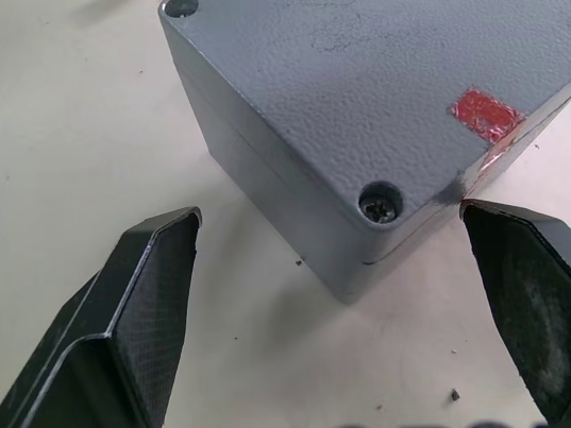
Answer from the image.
closer: the spot at [178, 285] or the spot at [328, 353]: the spot at [178, 285]
larger camera distance the spot at [396, 278] or the spot at [564, 82]: the spot at [396, 278]
the lid at [384, 64] depth from viewpoint: 83 millimetres
camera-to-spot at [203, 58] distance: 84 millimetres
the spot at [116, 272] observed depth: 69 millimetres
camera-to-spot at [96, 40] distance: 160 millimetres
